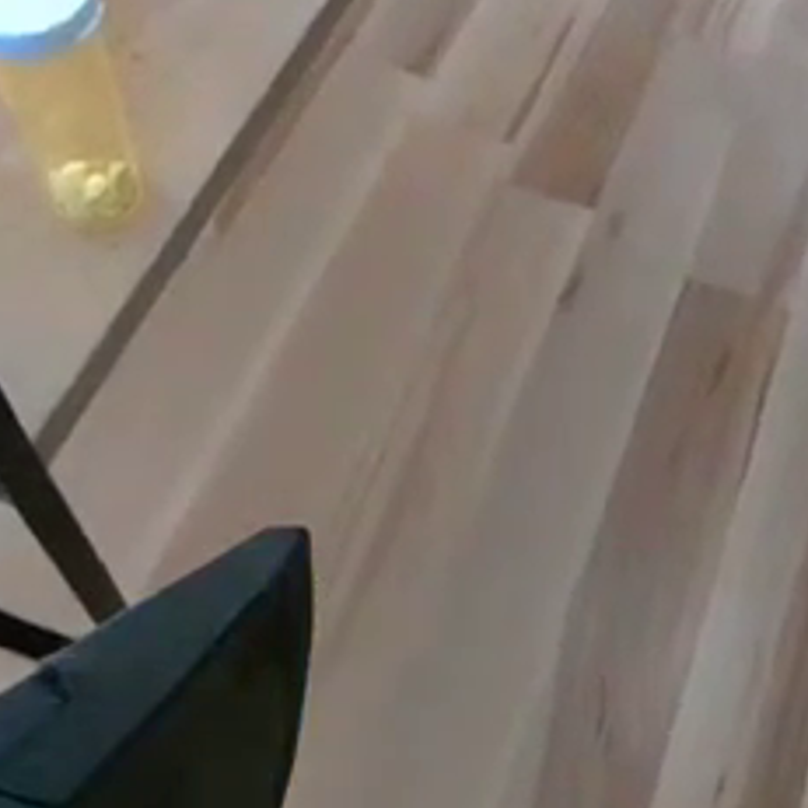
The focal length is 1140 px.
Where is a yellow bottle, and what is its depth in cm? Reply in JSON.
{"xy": [29, 12], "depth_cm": 21.7}
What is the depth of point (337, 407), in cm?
41.3
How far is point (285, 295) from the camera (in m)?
0.439
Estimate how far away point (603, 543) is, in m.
0.391
